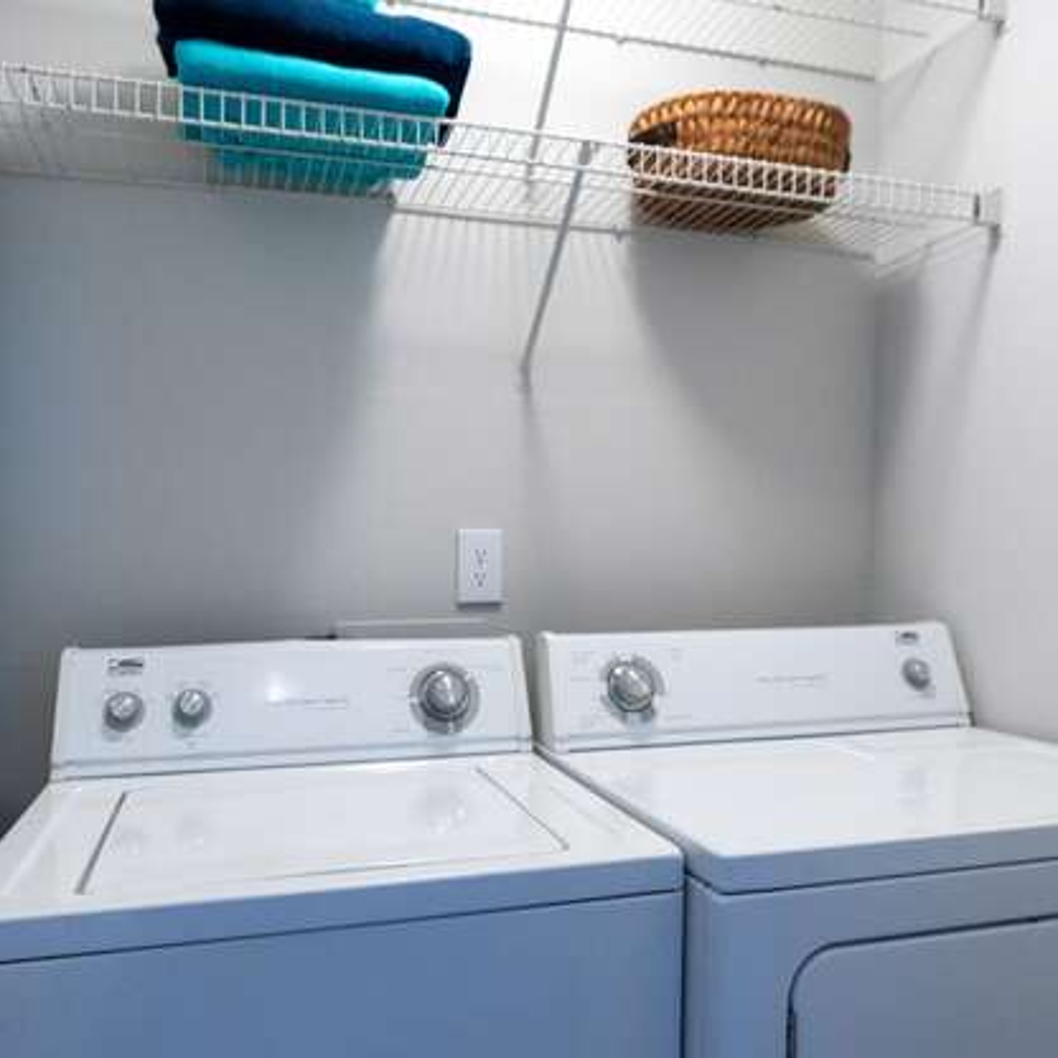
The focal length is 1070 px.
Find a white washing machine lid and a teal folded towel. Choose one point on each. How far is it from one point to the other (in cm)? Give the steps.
White washing machine lid: at (293, 855), depth ≈ 102.0 cm
Teal folded towel: at (306, 118), depth ≈ 138.1 cm
Difference across the image ≈ 84.1 cm
Depth difference = 138.1 - 102.0 = 36.1 cm
Total distance = sqrt(difference across the image^2 + depth difference^2) = sqrt(84.1^2 + 36.1^2) = 91.5 cm
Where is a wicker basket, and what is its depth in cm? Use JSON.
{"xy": [738, 141], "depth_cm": 151.8}
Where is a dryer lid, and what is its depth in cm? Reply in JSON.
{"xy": [909, 804], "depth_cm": 116.2}
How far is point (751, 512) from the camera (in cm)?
182.1
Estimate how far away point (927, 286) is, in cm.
176.0
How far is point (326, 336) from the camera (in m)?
1.630
